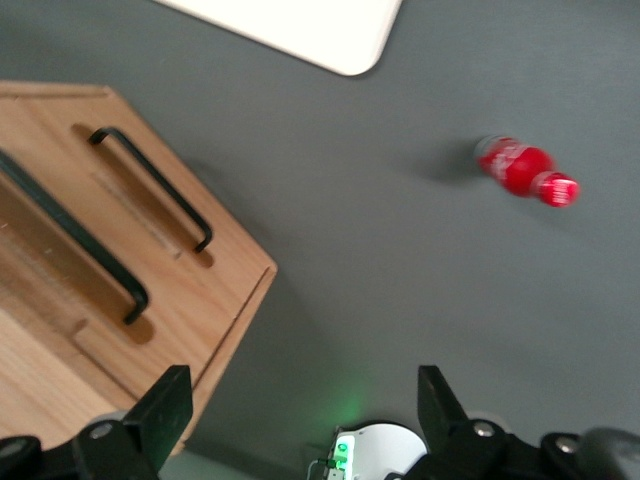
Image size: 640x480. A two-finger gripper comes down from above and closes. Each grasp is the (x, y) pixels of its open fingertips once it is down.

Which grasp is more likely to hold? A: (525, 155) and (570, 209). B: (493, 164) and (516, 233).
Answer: A

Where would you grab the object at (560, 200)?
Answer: [[539, 145], [560, 217]]

